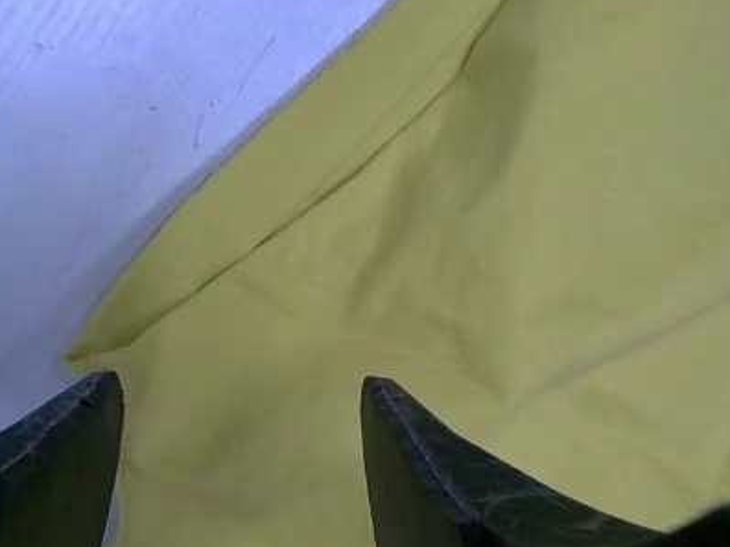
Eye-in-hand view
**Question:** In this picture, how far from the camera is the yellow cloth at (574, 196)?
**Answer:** ~244 mm

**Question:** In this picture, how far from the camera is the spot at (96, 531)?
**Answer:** ~125 mm

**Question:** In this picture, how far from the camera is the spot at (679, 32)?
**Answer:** ~273 mm

